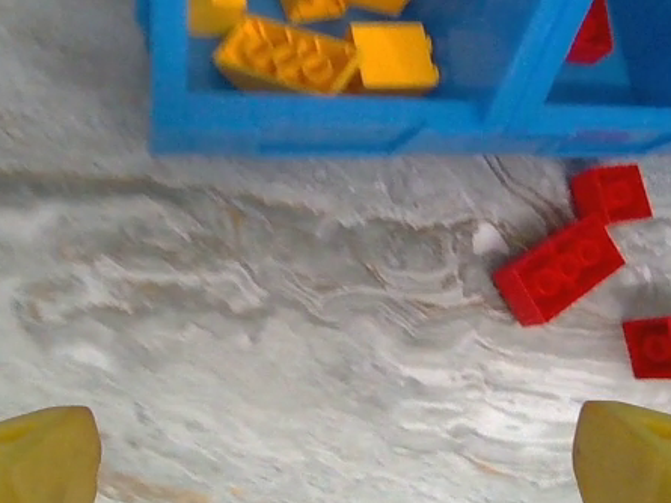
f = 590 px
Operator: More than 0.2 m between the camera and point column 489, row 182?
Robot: Yes
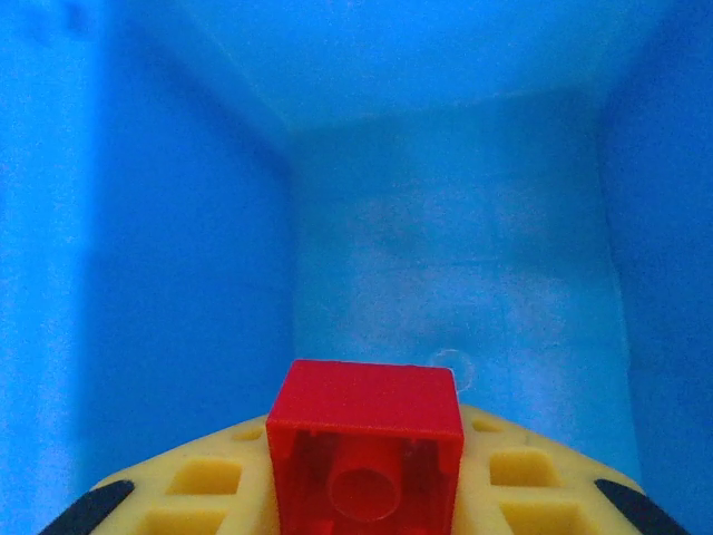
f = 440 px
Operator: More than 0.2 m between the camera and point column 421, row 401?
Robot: No
